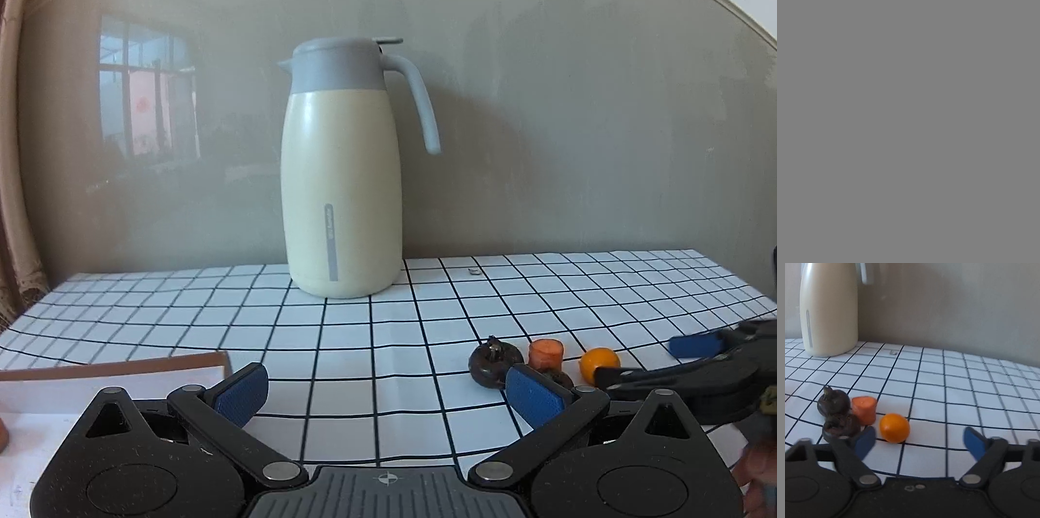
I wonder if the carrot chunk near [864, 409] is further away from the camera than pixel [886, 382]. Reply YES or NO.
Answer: NO
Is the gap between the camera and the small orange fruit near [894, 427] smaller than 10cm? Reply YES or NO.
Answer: NO
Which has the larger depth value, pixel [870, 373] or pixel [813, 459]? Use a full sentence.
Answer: Comparing pixel [813, 459] and pixel [870, 373], the more distant object is pixel [870, 373].
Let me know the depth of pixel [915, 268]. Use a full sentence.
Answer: The image puts pixel [915, 268] at a depth of 33.1cm.
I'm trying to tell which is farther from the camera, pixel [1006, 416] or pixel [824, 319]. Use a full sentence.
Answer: Comparing pixel [824, 319] and pixel [1006, 416], the more distant object is pixel [824, 319].
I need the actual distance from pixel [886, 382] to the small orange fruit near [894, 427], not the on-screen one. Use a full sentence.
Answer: The real-world distance between pixel [886, 382] and the small orange fruit near [894, 427] is approximately 12.1cm.
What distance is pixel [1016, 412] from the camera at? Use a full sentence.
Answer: The image puts pixel [1016, 412] at a depth of 24.0cm.
